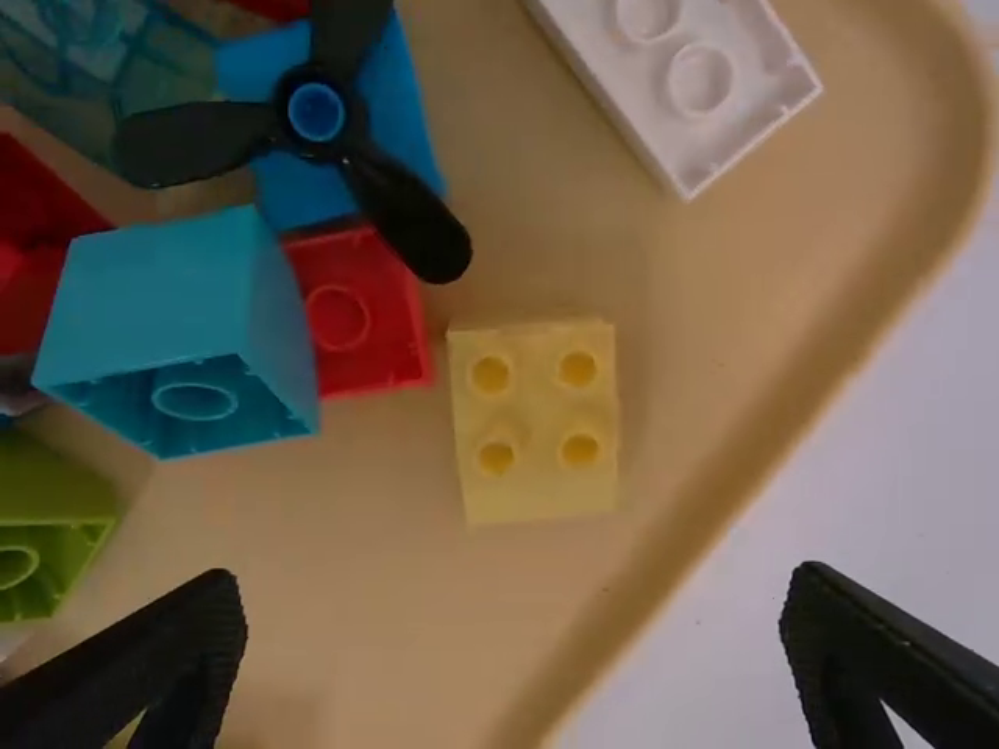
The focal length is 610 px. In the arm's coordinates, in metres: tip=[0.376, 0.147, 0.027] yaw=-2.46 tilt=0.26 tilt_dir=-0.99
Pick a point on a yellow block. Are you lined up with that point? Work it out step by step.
Yellow block: pixel (537, 422)
Going straight down, the gripper lands at: (511, 511)
Gap right in the picture ≈ 0.006 m
Gap up in the picture ≈ 0.020 m
Picture right, in the arm's axes = (cos(yaw), sin(yaw)) = (cos(-2.46), sin(-2.46)) = (-0.777, -0.630)
Picture up, in the arm's axes = (-sin(yaw), cos(yaw)) = (0.630, -0.777)
Move = gap right × picture right + gap up × picture up = 0.006 × (-0.777, -0.630) + 0.020 × (0.630, -0.777) = (0.008, -0.019) m
Goal = tip + move = (0.376, 0.147) + (0.008, -0.019) = (0.384, 0.128) m
Distance to move = √(0.008² + (-0.019)²) = 0.021 m
Lined up (within 0.02 m)? 0.021 ≥ 0.02, so no
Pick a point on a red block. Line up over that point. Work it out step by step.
Red block: pixel (355, 308)
Going straight down, the gripper lands at: (511, 511)
Gap right in the picture ≈ -0.031 m
Gap up in the picture ≈ 0.043 m
Picture right, in the arm's axes = (cos(yaw), sin(yaw)) = (cos(-2.46), sin(-2.46)) = (-0.777, -0.630)
Picture up, in the arm's axes = (-sin(yaw), cos(yaw)) = (0.630, -0.777)
Move = gap right × picture right + gap up × picture up = -0.031 × (-0.777, -0.630) + 0.043 × (0.630, -0.777) = (0.051, -0.014) m
Goal = tip + move = (0.376, 0.147) + (0.051, -0.014) = (0.427, 0.133) m
Distance to move = √(0.051² + (-0.014)²) = 0.053 m
Lined up before moving (within 0.02 m)? 0.053 ≥ 0.02, so no
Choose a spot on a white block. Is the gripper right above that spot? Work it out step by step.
White block: pixel (687, 80)
Going straight down, the gripper lands at: (511, 511)
Gap right in the picture ≈ 0.034 m
Gap up in the picture ≈ 0.085 m
Picture right, in the arm's axes = (cos(yaw), sin(yaw)) = (cos(-2.46), sin(-2.46)) = (-0.777, -0.630)
Picture up, in the arm's axes = (-sin(yaw), cos(yaw)) = (0.630, -0.777)
Move = gap right × picture right + gap up × picture up = 0.034 × (-0.777, -0.630) + 0.085 × (0.630, -0.777) = (0.027, -0.087) m
Goal = tip + move = (0.376, 0.147) + (0.027, -0.087) = (0.403, 0.060) m
Distance to move = √(0.027² + (-0.087)²) = 0.091 m
Lined up (within 0.02 m)? 0.091 ≥ 0.02, so no
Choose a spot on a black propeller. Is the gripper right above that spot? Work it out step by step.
Black propeller: pixel (383, 189)
Going straight down, the gripper lands at: (511, 511)
Gap right in the picture ≈ -0.021 m
Gap up in the picture ≈ 0.065 m
Picture right, in the arm's axes = (cos(yaw), sin(yaw)) = (cos(-2.46), sin(-2.46)) = (-0.777, -0.630)
Picture up, in the arm's axes = (-sin(yaw), cos(yaw)) = (0.630, -0.777)
Move = gap right × picture right + gap up × picture up = -0.021 × (-0.777, -0.630) + 0.065 × (0.630, -0.777) = (0.057, -0.037) m
Goal = tip + move = (0.376, 0.147) + (0.057, -0.037) = (0.433, 0.110) m
Distance to move = √(0.057² + (-0.037)²) = 0.068 m
Lined up (within 0.02 m)? 0.068 ≥ 0.02, so no
